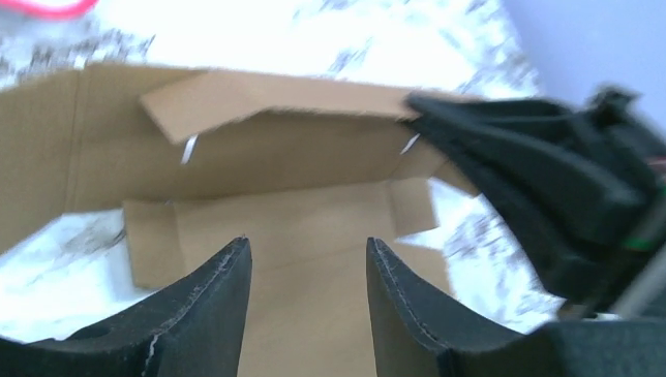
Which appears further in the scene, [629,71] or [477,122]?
[629,71]

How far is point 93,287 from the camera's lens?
0.218 m

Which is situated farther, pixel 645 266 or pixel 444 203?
pixel 444 203

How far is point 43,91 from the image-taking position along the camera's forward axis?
152 mm

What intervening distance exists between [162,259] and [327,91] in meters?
0.127

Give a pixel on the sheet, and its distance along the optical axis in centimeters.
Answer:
(290,218), 30.5 centimeters

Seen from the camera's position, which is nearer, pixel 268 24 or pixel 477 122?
pixel 477 122

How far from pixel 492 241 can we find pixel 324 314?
231 millimetres

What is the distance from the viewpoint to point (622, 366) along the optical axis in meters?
0.033

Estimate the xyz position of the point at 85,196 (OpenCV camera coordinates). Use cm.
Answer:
(-12.1, 0.4, 21.6)

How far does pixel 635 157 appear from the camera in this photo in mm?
165

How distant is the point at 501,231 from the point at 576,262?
0.314 m

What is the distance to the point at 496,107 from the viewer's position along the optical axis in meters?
0.237

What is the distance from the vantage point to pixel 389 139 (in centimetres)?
32.0

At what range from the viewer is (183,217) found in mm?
258

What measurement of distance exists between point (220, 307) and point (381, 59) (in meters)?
0.383

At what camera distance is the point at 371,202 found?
360 mm

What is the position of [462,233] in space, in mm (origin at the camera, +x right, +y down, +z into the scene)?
(123, 43, 425)
